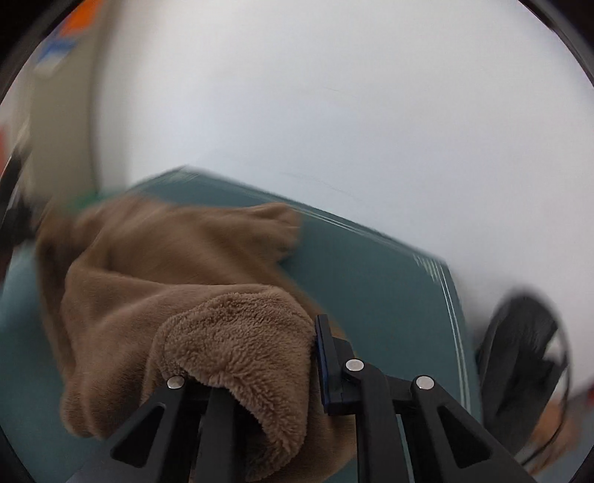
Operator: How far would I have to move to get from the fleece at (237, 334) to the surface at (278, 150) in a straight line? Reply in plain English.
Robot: As the crow flies, the fleece at (237, 334) to the surface at (278, 150) is 494 mm.
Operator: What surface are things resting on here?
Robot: A dark teal-green tabletop with a thin pale line near its edge.
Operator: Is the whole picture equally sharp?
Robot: No, the nearest part of the picture is fairly sharp while the background is blurry.
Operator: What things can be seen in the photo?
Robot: Brown fuzzy cloth, dark green table, black gripper, pale wall, dark object at right
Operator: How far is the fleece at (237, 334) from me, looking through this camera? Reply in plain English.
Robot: The fleece at (237, 334) has a depth from the camera of 79 mm.
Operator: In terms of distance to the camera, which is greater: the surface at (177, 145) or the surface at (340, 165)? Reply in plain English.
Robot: Ranking the surface at (177, 145) and the surface at (340, 165) by depth, the farther comes out as the surface at (177, 145).
